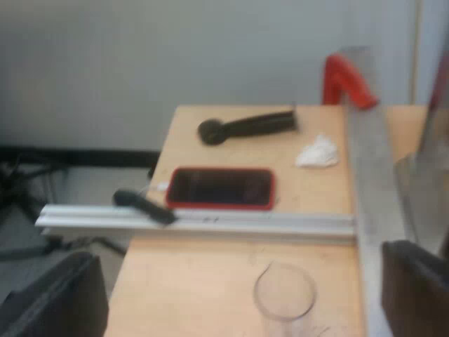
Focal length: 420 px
The real-world width of the crumpled white tissue @ x=317, y=152 is close to 1.9 inches.
Taking its longest dimension, the red-cased phone @ x=221, y=187 measures about 5.9 inches.
Looking at the aluminium rail @ x=210, y=222 and the red clamp @ x=347, y=81, the one further back is the red clamp.
